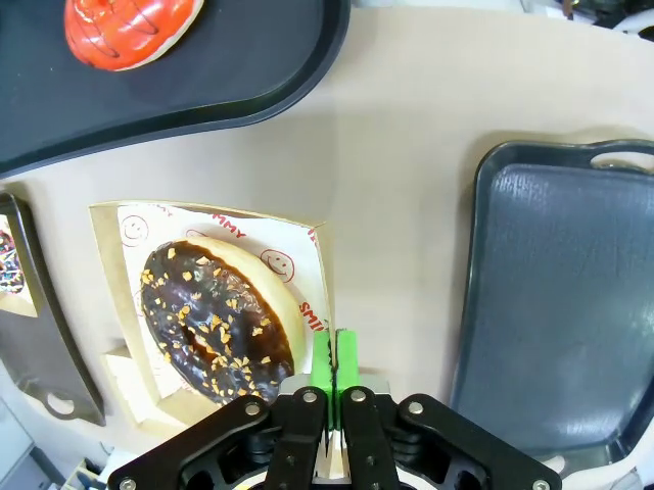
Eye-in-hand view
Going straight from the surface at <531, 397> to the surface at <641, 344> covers 14 cm.
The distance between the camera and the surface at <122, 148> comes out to 30 cm.
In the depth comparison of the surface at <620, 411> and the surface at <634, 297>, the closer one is the surface at <634, 297>.
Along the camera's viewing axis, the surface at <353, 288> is 31 cm out.
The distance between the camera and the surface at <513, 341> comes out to 31 cm.
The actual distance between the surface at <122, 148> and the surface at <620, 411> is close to 62 cm.
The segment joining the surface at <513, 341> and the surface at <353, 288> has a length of 16 cm.
